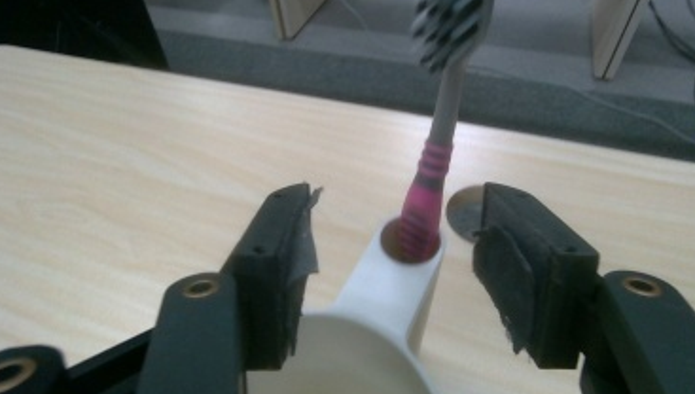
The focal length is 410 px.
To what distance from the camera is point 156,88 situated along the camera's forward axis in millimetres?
376

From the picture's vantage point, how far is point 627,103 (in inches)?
50.07

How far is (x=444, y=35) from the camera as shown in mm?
83

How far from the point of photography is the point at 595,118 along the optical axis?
1247 millimetres

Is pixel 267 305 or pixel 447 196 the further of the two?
pixel 447 196

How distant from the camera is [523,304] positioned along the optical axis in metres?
0.076

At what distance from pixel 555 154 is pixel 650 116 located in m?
1.250

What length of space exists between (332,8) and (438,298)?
5.871ft

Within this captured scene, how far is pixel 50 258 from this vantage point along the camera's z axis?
0.857 ft

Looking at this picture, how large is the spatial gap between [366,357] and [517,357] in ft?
0.372

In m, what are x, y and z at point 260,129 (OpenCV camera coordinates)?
(-0.068, -0.053, 0.326)

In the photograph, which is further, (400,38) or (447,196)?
(400,38)

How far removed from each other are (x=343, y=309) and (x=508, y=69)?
152.6 centimetres

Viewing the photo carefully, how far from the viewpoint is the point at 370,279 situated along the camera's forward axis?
123 millimetres

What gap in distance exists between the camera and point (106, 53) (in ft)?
4.251

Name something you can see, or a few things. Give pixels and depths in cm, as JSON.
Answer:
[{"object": "toothbrush", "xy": [438, 122], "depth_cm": 11.0}, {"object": "white cup", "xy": [360, 338], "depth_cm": 11.6}]

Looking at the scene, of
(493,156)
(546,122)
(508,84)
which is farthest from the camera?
(508,84)

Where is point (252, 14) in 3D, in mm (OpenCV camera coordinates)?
(-414, -803, 1797)
